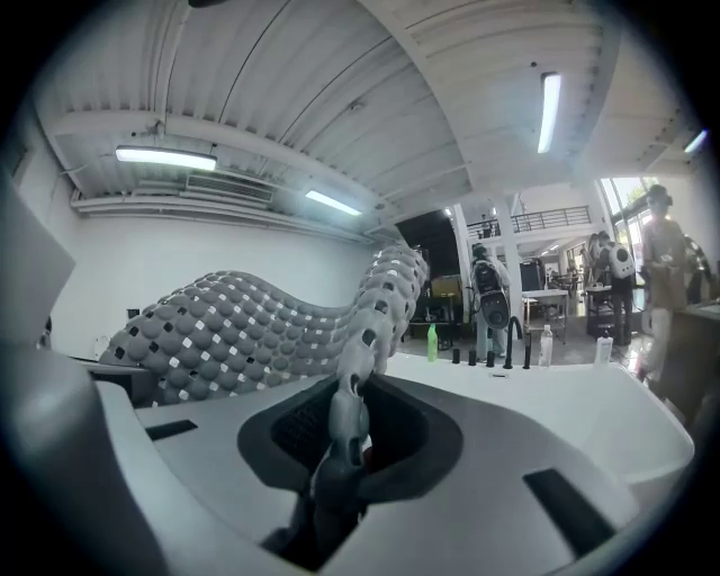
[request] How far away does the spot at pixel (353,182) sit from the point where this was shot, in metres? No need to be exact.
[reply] 2.38 m.
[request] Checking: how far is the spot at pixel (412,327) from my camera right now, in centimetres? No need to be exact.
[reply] 329 cm.
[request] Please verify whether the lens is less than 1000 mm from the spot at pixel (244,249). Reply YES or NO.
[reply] NO.
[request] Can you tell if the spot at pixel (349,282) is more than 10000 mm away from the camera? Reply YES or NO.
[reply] NO.
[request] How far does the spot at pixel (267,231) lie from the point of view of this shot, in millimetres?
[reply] 2816 mm.
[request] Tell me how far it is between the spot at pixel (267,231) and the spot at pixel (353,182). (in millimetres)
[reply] 1770 mm.
